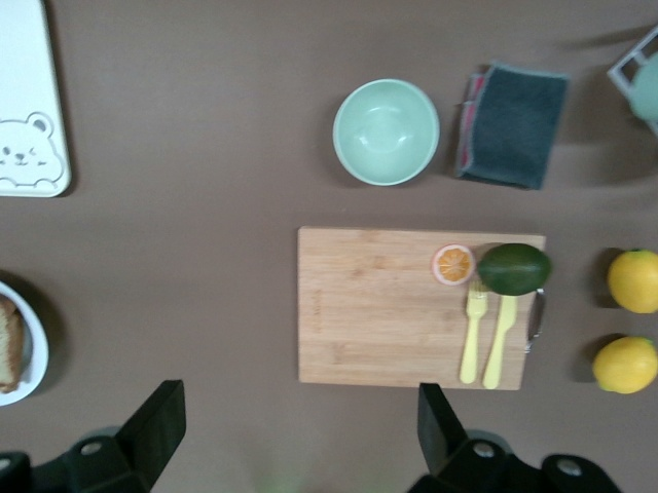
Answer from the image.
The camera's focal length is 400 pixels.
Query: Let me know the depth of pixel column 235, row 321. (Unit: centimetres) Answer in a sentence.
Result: The range from the camera to pixel column 235, row 321 is 59.1 cm.
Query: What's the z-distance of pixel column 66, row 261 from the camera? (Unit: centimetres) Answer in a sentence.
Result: Pixel column 66, row 261 sits 58.0 cm from the camera.
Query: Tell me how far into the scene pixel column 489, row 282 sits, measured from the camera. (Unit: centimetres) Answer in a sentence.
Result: In this image, the depth of pixel column 489, row 282 is roughly 49.8 cm.
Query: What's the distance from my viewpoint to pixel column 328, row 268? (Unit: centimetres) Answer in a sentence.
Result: Pixel column 328, row 268 has a depth from the camera of 54.9 cm.
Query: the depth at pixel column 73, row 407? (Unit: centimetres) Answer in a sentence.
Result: Judging by eye, pixel column 73, row 407 is 64.7 cm from the camera.
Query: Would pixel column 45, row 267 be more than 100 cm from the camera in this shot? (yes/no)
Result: no
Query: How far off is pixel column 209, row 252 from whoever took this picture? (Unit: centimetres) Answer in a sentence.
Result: The picture puts pixel column 209, row 252 at a depth of 56.6 cm.
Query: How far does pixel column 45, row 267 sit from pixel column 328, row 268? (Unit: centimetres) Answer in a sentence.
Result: Between pixel column 328, row 268 and pixel column 45, row 267, the distance is 42.1 cm.
